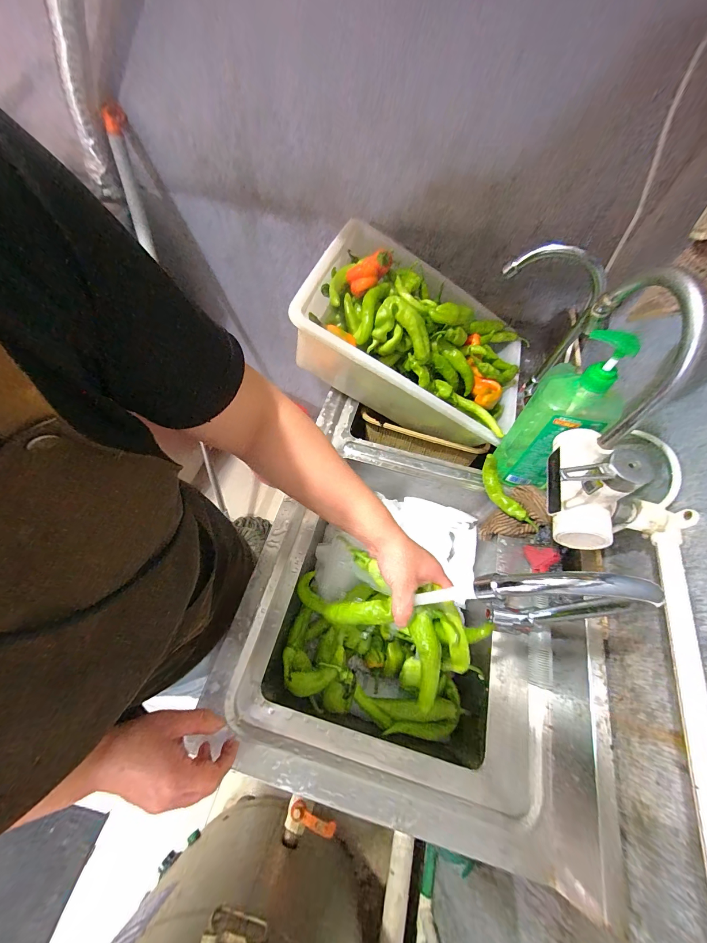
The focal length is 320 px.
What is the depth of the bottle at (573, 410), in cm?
49.0
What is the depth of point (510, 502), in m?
0.551
